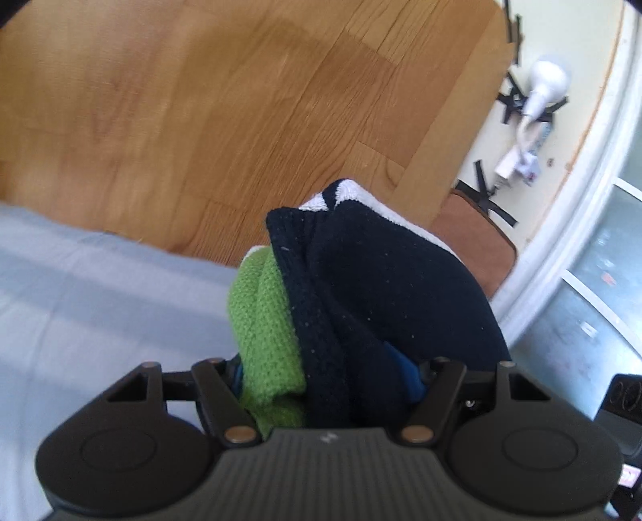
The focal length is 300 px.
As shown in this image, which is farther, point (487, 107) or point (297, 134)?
point (487, 107)

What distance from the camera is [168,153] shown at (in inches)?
11.44

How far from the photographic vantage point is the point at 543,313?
1.858ft

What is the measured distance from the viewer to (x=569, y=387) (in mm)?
452

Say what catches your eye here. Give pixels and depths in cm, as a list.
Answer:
- blue-grey striped sheet (88,305): 20.0 cm
- wooden board (225,104): 28.3 cm

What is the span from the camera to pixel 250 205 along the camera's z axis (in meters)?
0.36

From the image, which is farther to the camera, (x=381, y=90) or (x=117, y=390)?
(x=381, y=90)

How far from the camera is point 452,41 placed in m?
0.30

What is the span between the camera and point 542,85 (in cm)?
32.2

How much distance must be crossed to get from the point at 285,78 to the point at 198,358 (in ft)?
1.01

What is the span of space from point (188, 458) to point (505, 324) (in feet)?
2.50

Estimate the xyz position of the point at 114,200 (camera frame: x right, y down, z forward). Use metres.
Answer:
(-0.264, -0.090, 0.290)

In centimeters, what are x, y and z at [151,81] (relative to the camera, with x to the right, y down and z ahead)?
(-19.4, -21.3, 23.3)

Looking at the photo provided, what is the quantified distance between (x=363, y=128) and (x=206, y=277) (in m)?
0.27

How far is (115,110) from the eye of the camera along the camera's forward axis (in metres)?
0.23

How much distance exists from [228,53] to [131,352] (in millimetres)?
311

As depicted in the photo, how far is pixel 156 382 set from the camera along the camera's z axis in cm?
7.6

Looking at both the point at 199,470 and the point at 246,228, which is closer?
the point at 199,470
